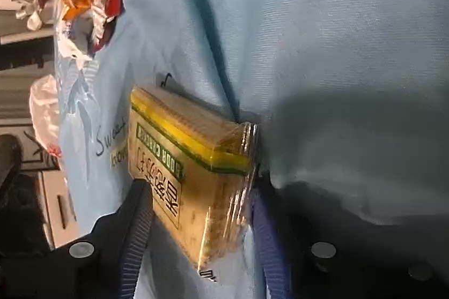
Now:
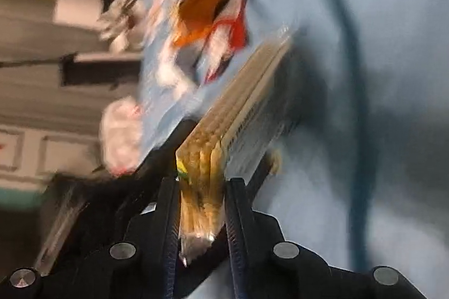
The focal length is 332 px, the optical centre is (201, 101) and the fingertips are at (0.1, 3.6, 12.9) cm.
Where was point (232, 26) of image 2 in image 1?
out of view
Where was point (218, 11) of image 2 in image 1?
out of view
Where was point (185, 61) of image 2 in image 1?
[79, 32]
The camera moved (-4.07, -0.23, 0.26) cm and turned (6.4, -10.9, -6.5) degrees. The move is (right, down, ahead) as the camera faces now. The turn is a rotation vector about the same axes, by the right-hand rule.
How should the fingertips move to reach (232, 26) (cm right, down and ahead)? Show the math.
Same point in image 1: out of view, so can't triangulate
Depth ≈ 26.6 cm
Right of the camera ≈ 2.5 cm
Down from the camera ≈ -6.2 cm
Offset = (right, down, depth) - fingertips = (2.5, -6.2, 26.6) - (0.1, 3.6, 12.9) = (2.4, -9.8, 13.7) cm
Is that point where the fingertips would close? no
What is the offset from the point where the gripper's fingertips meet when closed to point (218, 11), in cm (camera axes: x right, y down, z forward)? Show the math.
Same point in image 1: out of view, so can't triangulate
Depth ≈ 28.5 cm
Right of the camera ≈ 1.5 cm
Down from the camera ≈ -8.0 cm
Offset = (right, down, depth) - fingertips = (1.5, -8.0, 28.5) - (0.1, 3.6, 12.9) = (1.4, -11.6, 15.6) cm
Is that point where the fingertips would close? no
